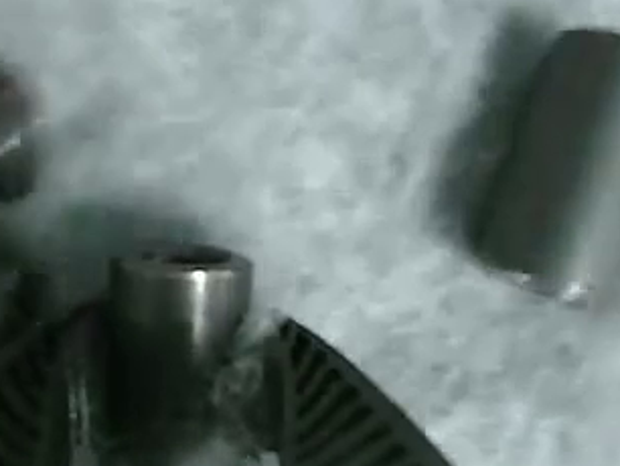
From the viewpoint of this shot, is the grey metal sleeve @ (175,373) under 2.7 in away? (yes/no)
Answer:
No
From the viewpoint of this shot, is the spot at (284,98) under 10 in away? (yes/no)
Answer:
Yes
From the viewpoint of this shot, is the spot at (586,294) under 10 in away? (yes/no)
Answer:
Yes
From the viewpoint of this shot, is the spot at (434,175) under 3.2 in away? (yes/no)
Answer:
No
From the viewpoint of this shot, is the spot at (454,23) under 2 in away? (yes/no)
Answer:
No
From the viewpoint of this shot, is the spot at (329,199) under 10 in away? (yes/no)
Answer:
Yes
